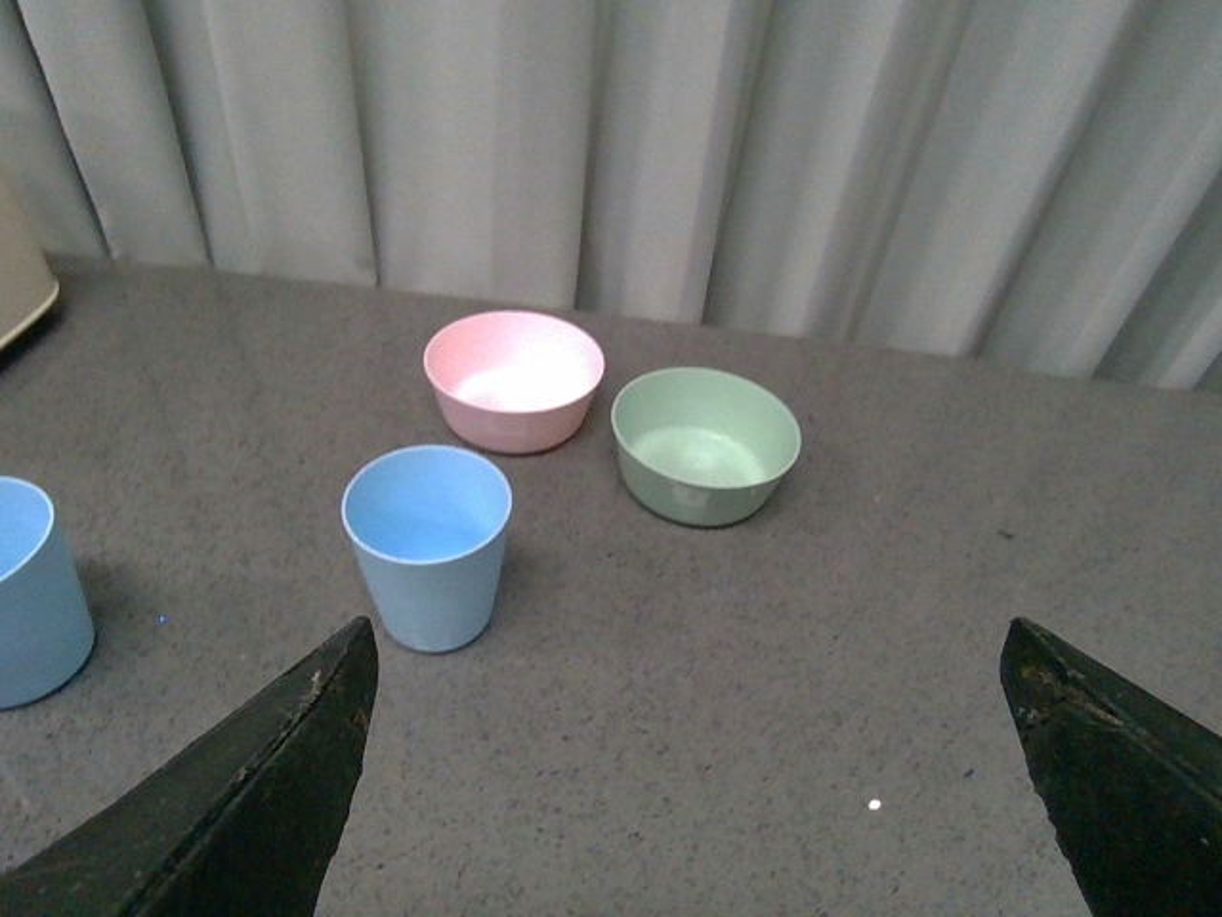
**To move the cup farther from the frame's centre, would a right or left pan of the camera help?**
right

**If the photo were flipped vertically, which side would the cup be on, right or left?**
left

